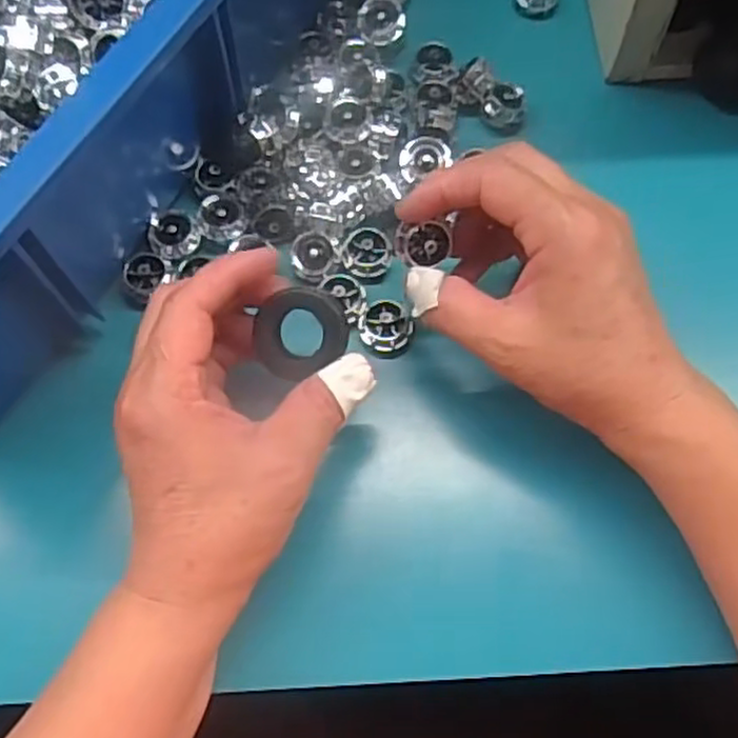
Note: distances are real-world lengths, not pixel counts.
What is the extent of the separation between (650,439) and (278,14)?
0.283 m

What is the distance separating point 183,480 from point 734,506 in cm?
20.0

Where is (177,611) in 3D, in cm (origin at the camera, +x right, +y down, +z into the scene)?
(-6.8, 8.6, 27.5)

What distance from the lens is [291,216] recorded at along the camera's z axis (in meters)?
0.381

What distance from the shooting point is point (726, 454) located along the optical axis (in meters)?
0.282

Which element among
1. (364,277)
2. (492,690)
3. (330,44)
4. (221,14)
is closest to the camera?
(221,14)

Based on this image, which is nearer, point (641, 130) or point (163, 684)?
point (163, 684)

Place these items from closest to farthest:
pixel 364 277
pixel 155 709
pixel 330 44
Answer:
pixel 155 709
pixel 364 277
pixel 330 44

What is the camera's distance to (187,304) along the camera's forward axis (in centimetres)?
28.8

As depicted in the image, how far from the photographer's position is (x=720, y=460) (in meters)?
0.282

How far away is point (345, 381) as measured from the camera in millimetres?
305

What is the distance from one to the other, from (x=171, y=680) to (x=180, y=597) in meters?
0.030

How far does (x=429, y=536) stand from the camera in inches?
13.10

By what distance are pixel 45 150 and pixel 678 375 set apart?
0.248 meters

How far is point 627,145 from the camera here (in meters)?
0.443

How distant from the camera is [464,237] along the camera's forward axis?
0.345m

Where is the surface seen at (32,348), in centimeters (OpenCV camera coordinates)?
(-15.3, -0.9, 35.4)

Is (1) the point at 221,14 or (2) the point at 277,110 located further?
(2) the point at 277,110

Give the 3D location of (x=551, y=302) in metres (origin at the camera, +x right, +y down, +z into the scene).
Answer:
(0.068, -0.025, 0.288)

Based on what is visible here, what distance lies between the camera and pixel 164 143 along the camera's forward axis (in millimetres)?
378

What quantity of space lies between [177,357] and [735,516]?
21.2cm

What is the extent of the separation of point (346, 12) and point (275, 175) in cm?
11.5

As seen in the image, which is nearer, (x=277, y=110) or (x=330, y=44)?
(x=277, y=110)
